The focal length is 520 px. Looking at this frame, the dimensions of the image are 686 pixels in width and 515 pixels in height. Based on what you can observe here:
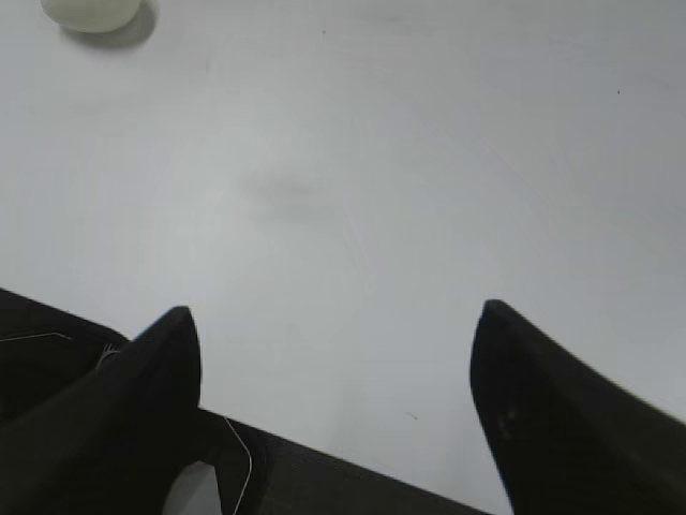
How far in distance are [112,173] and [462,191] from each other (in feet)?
0.708

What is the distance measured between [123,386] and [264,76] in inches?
11.43

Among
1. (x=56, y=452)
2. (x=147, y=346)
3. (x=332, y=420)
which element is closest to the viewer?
(x=56, y=452)

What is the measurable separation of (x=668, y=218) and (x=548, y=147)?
8.5 centimetres

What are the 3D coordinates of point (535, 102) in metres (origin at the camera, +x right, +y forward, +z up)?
(0.124, 0.344, 0.088)

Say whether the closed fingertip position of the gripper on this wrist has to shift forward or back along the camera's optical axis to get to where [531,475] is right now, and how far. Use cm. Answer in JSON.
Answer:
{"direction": "back", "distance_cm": 2.8}

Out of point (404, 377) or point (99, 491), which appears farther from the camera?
point (404, 377)

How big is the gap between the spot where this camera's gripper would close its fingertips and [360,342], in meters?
0.187

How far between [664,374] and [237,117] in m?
0.299

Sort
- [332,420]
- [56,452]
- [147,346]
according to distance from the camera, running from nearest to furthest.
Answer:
1. [56,452]
2. [147,346]
3. [332,420]

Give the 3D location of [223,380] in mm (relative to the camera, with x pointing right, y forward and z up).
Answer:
(-67, 291, -78)

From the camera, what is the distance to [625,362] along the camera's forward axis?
0.310m

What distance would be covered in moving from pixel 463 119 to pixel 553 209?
0.263 feet

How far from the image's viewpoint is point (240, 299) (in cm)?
30.6

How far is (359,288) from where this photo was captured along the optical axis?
1.026ft

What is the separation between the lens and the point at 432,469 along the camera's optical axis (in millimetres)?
288

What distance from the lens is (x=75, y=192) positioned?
1.045ft

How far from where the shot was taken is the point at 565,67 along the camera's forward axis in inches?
13.77

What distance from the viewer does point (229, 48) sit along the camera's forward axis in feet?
1.141

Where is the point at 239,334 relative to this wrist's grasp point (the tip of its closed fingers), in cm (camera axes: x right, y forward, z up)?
(-5.9, 17.9, -2.9)

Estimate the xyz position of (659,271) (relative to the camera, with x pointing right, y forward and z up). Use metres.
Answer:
(0.191, 0.322, -0.021)

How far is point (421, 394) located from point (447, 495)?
5.3cm

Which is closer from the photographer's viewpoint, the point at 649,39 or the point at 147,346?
the point at 147,346

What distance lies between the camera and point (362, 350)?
304 mm

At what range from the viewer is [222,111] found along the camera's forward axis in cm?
33.6

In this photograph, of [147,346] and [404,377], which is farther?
[404,377]

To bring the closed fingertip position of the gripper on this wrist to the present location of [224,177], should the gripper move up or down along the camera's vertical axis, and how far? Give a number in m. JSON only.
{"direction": "up", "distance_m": 0.063}
